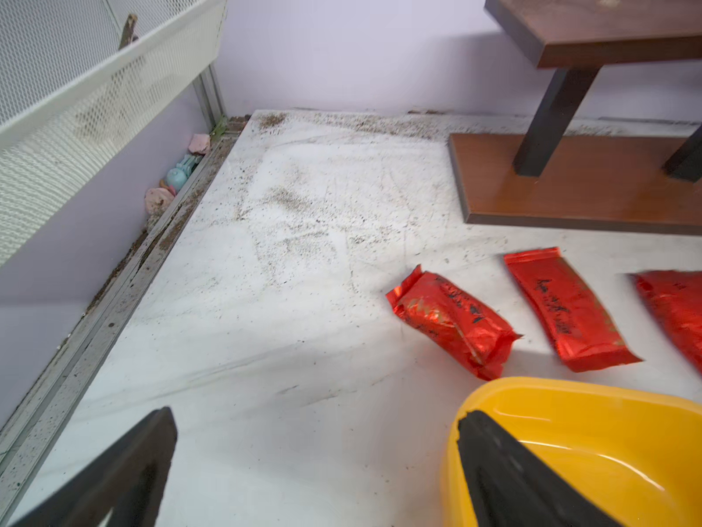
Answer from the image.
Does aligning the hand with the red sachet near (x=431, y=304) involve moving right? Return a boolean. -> True
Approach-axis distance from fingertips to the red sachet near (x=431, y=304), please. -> Something like 131 mm.
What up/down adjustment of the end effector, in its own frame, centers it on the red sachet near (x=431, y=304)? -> Go 47 mm down.
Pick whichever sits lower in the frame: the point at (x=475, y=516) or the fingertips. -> The point at (x=475, y=516) is lower in the frame.
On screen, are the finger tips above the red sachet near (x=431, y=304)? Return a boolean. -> False.
